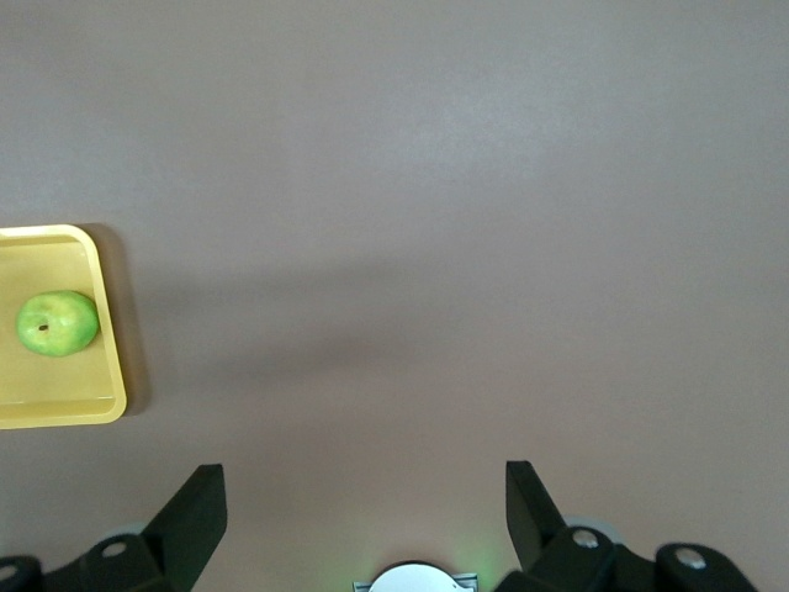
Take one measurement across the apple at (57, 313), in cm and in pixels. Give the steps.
Physical span ≈ 7.7 cm
Edges: (57, 291), (57, 355)
Apparent span = 355 - 291 = 64 px
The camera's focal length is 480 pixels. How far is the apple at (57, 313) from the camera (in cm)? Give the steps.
Depth = focal length · physical span / apparent span = 480 · 7.7 / 64 = 57.8 cm
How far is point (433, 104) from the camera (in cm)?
56.1
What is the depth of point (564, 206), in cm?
58.5
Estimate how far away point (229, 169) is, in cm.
58.3
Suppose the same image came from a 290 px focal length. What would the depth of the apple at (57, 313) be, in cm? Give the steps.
Depth = focal length · physical span / apparent span = 290 · 7.7 / 64 = 34.9 cm
